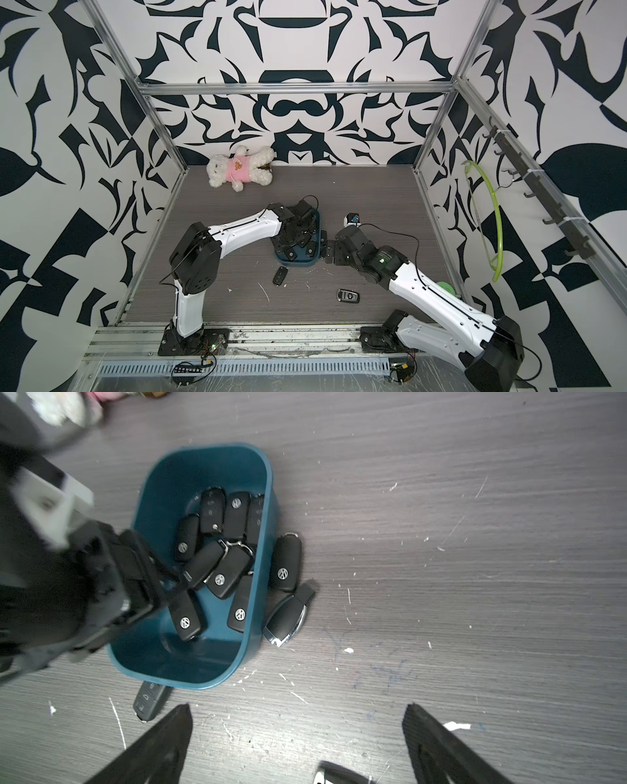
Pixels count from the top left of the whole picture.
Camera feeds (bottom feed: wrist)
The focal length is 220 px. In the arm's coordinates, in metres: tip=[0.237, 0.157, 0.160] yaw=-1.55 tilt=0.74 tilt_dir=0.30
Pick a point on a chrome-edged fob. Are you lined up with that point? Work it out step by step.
Chrome-edged fob: pixel (289, 617)
Where the gripper would land if lowered vertically: (340, 673)
Error right in the image ≈ -0.054 m
Error up in the image ≈ 0.056 m
Image right, in the arm's axes = (cos(yaw), sin(yaw)) = (cos(-1.55), sin(-1.55)) = (0.021, -1.000)
Image up, in the arm's axes = (-sin(yaw), cos(yaw)) = (1.000, 0.021)
Move = error right · image right + error up · image up = -0.054 · (0.021, -1.000) + 0.056 · (1.000, 0.021) = (0.055, 0.055) m
Goal = tip + move = (0.237, 0.157) + (0.055, 0.055) = (0.292, 0.212) m
Distance to move = √(0.055² + 0.055²) = 0.078 m
Lined up (within 0.02 m)? 0.078 ≥ 0.02, so no
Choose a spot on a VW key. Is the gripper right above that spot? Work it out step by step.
VW key: pixel (286, 563)
Where the gripper would land if lowered vertically: (340, 673)
Error right in the image ≈ -0.058 m
Error up in the image ≈ 0.116 m
Image right, in the arm's axes = (cos(yaw), sin(yaw)) = (cos(-1.55), sin(-1.55)) = (0.021, -1.000)
Image up, in the arm's axes = (-sin(yaw), cos(yaw)) = (1.000, 0.021)
Move = error right · image right + error up · image up = -0.058 · (0.021, -1.000) + 0.116 · (1.000, 0.021) = (0.115, 0.060) m
Goal = tip + move = (0.237, 0.157) + (0.115, 0.060) = (0.352, 0.217) m
Distance to move = √(0.115² + 0.060²) = 0.130 m
Lined up (within 0.02 m)? 0.130 ≥ 0.02, so no
